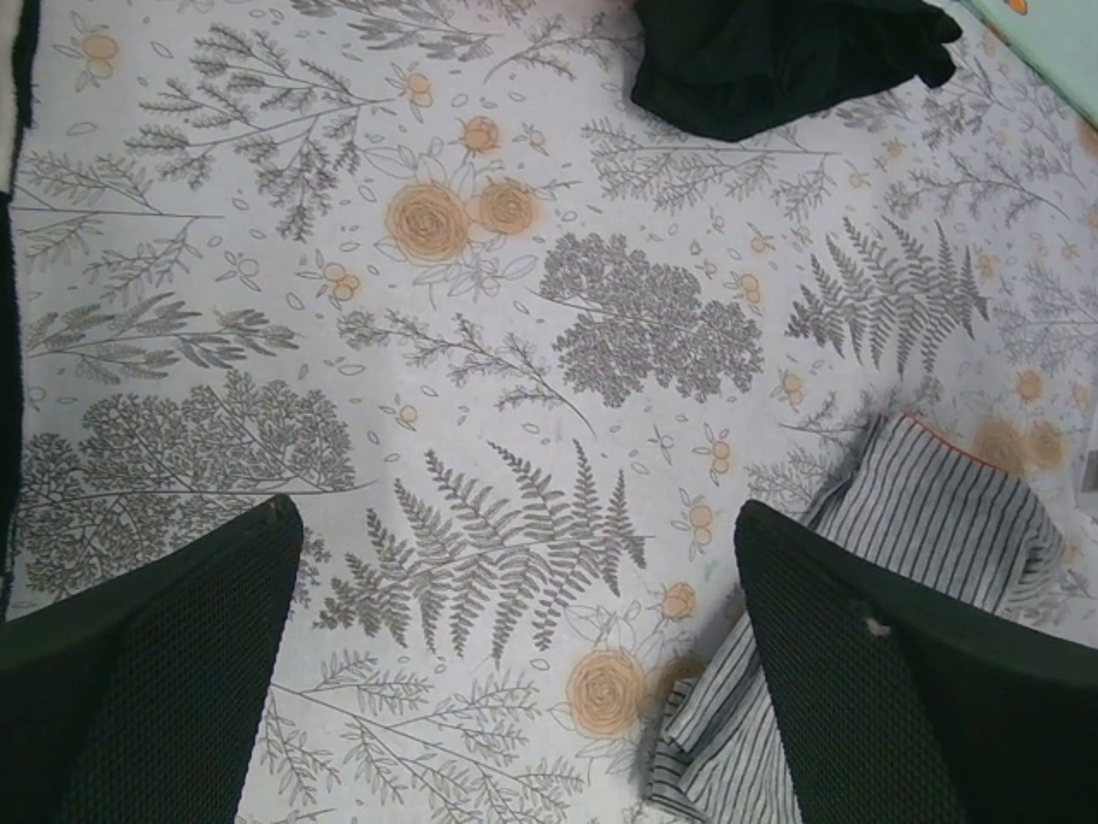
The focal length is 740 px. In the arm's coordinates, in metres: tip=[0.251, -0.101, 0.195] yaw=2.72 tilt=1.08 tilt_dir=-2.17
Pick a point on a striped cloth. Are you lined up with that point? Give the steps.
Striped cloth: pixel (926, 512)
Going straight down, the gripper lands at: (388, 533)
Error right in the picture ≈ 0.282 m
Error up in the picture ≈ 0.014 m
Picture right, in the arm's axes = (cos(yaw), sin(yaw)) = (cos(2.72), sin(2.72)) = (-0.912, 0.409)
Picture up, in the arm's axes = (-sin(yaw), cos(yaw)) = (-0.409, -0.912)
Move = error right × picture right + error up × picture up = 0.282 × (-0.912, 0.409) + 0.014 × (-0.409, -0.912) = (-0.263, 0.103) m
Goal = tip + move = (0.251, -0.101) + (-0.263, 0.103) = (-0.012, 0.002) m
Distance to move = √((-0.263)² + 0.103²) = 0.282 m
Lined up (within 0.02 m)? 0.282 ≥ 0.02, so no
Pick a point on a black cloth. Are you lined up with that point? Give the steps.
Black cloth: pixel (757, 61)
Going straight down, the gripper lands at: (388, 533)
Error right in the picture ≈ 0.167 m
Error up in the picture ≈ 0.235 m
Picture right, in the arm's axes = (cos(yaw), sin(yaw)) = (cos(2.72), sin(2.72)) = (-0.912, 0.409)
Picture up, in the arm's axes = (-sin(yaw), cos(yaw)) = (-0.409, -0.912)
Move = error right × picture right + error up × picture up = 0.167 × (-0.912, 0.409) + 0.235 × (-0.409, -0.912) = (-0.248, -0.146) m
Goal = tip + move = (0.251, -0.101) + (-0.248, -0.146) = (0.003, -0.247) m
Distance to move = √((-0.248)² + (-0.146)²) = 0.288 m
Lined up (within 0.02 m)? 0.288 ≥ 0.02, so no
